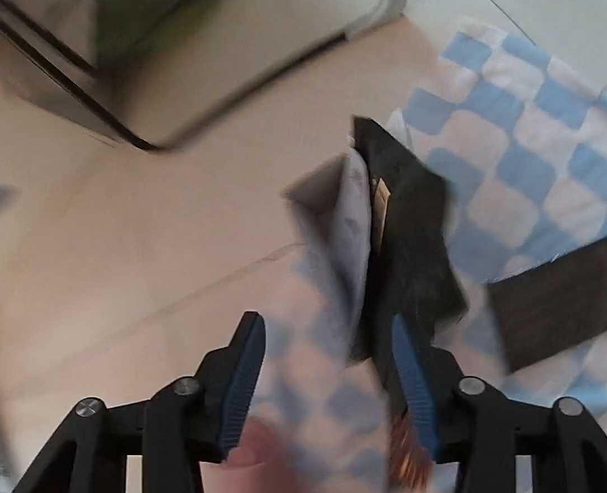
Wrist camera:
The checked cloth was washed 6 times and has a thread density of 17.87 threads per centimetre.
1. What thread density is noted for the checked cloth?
The checked cloth's thread density is 17.87 threads per centimetre.
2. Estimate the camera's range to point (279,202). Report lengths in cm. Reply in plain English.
Point (279,202) sits about 37.6 cm away.
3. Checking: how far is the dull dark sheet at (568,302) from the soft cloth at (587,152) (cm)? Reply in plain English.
It comes to 15.5 cm.
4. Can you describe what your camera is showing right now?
My two black and blue gripper fingers reach in from the bottom of the view, with a dark folded piece of material just beyond them. A blue and white checked cloth lies on a pale tiled floor, with another dark piece on it at the right. A dark metal frame stands at the top left, and something pink is at the bottom, partly behind a finger.
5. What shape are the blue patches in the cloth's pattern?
Roughly square, with rounded corners
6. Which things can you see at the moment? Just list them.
Gripper fingers, checked cloth, dark folded material, dark flat piece, pink object, dark metal frame, tiled floor
